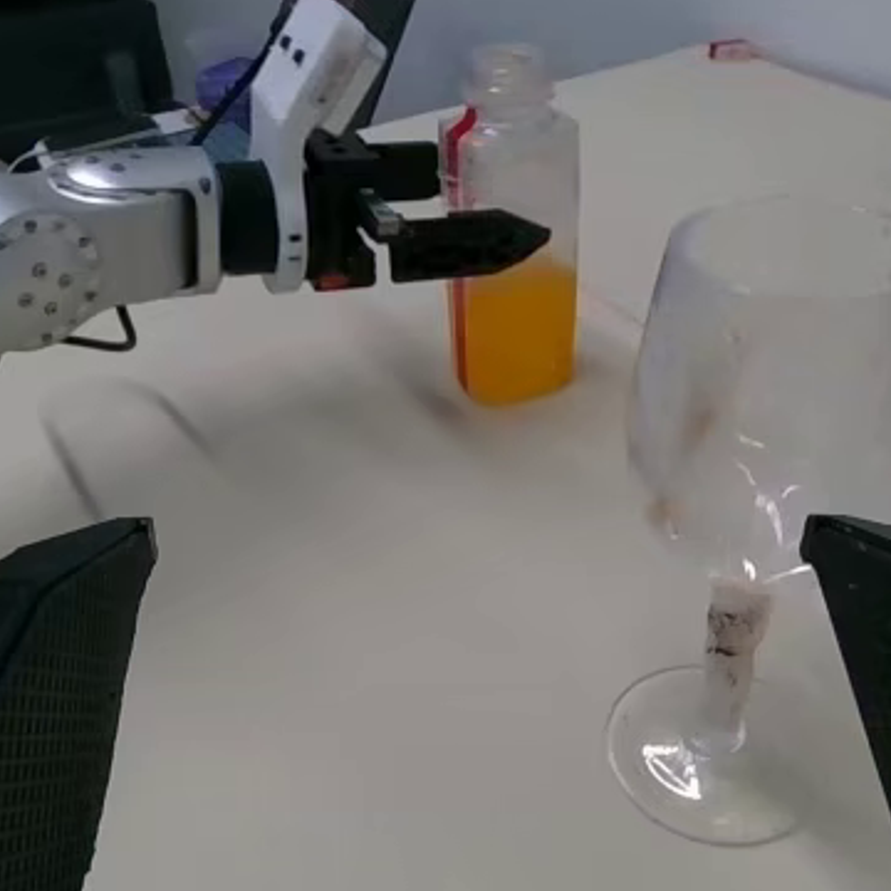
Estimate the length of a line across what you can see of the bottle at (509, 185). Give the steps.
Real span ≈ 15.8 cm
Edges: (509, 45), (509, 404)
Apparent span = 404 - 45 = 359 px
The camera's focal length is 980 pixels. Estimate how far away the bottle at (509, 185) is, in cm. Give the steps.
Distance from the camera = focal length × real span / apparent span = 980 × 15.8 / 359 = 43.1 cm
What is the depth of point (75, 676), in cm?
7.9
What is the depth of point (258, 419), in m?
0.471
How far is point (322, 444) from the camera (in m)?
0.452
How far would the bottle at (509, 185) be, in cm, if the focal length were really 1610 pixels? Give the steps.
Distance from the camera = focal length × real span / apparent span = 1610 × 15.8 / 359 = 70.9 cm
